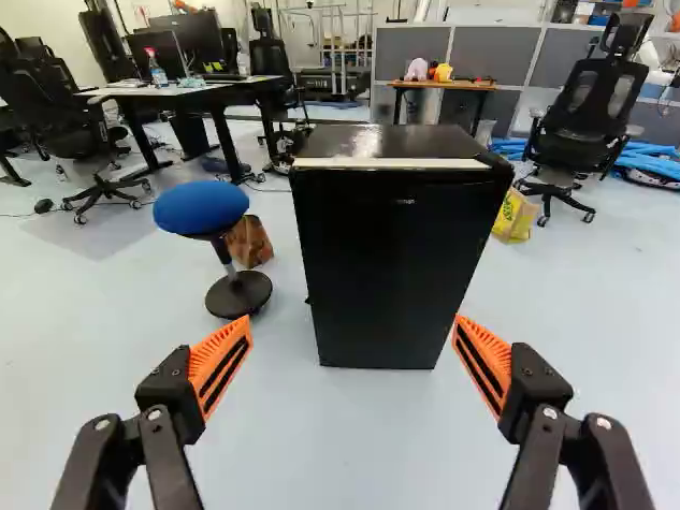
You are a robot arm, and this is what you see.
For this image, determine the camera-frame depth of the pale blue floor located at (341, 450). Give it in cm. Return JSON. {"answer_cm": 77.2}
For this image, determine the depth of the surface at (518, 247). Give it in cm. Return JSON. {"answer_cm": 154.3}
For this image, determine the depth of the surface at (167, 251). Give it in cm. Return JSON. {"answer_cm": 164.4}
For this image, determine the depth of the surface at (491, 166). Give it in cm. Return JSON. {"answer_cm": 52.3}
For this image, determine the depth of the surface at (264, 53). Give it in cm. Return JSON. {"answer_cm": 230.4}
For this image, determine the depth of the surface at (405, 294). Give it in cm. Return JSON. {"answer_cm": 71.7}
